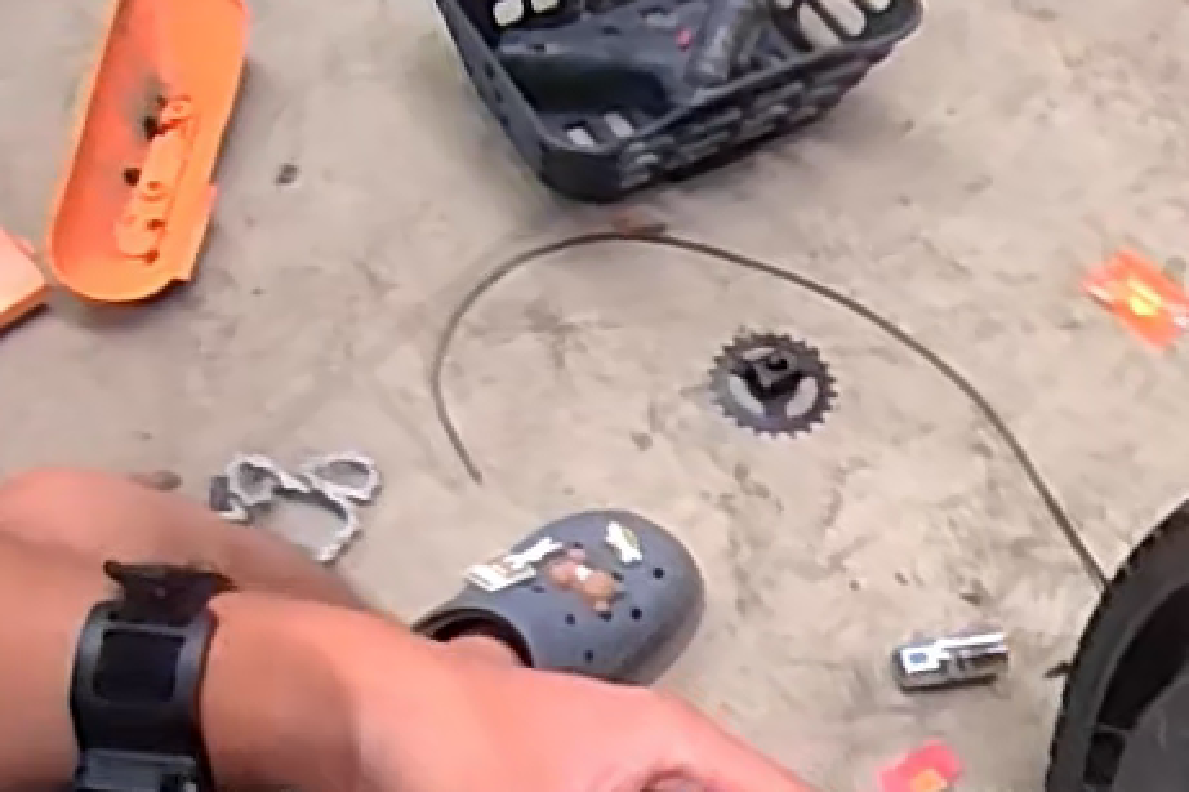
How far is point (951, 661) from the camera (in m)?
0.91
